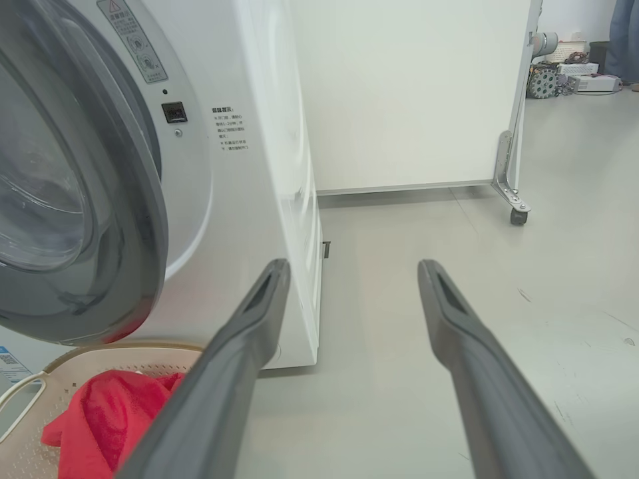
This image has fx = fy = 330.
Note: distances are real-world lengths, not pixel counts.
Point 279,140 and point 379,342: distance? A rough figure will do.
43 centimeters
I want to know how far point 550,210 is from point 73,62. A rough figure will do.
116 centimeters
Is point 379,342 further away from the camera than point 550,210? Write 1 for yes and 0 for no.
0
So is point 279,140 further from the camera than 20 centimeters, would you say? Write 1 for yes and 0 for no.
1
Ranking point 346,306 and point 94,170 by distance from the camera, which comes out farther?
Point 346,306
